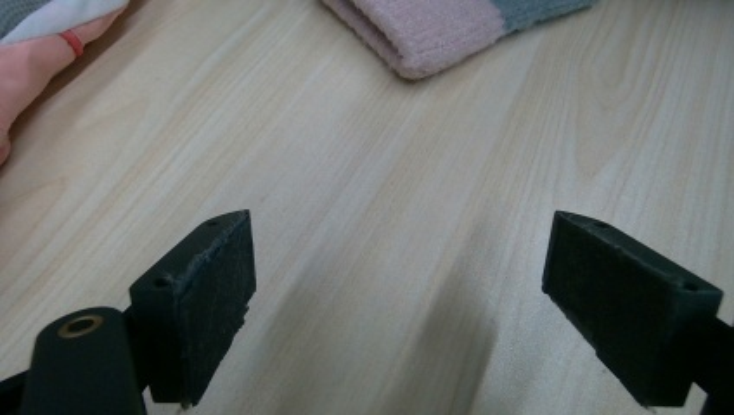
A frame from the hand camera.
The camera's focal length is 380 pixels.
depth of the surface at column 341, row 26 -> 17.3 cm
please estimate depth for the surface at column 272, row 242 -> 12.7 cm
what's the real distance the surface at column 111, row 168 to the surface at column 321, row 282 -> 8.9 cm
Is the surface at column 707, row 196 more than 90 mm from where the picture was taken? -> yes
